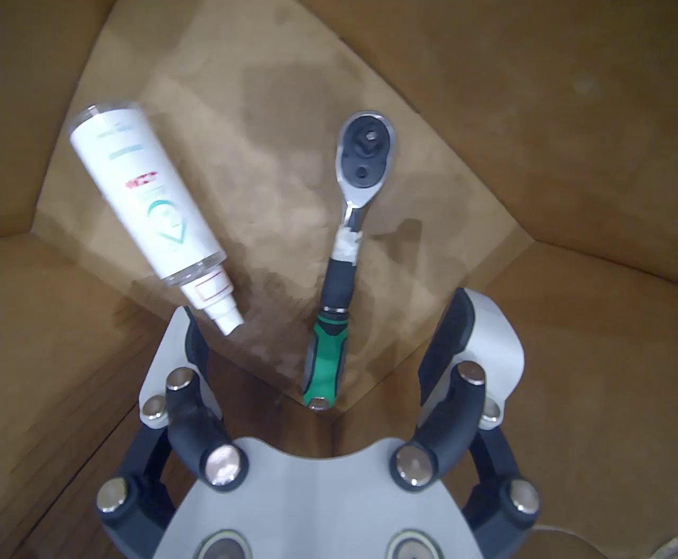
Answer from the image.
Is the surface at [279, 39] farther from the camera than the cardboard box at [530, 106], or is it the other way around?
The surface at [279, 39], by depth.
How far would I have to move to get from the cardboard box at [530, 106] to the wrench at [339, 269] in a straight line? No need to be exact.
113 millimetres
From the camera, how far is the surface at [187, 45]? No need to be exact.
127 millimetres or so.
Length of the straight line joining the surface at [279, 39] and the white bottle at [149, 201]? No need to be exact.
I'd say 109 millimetres.
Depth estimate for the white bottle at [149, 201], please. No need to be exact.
The camera is 125 millimetres from the white bottle at [149, 201].
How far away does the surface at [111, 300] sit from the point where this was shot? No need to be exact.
About 173 millimetres from the camera.
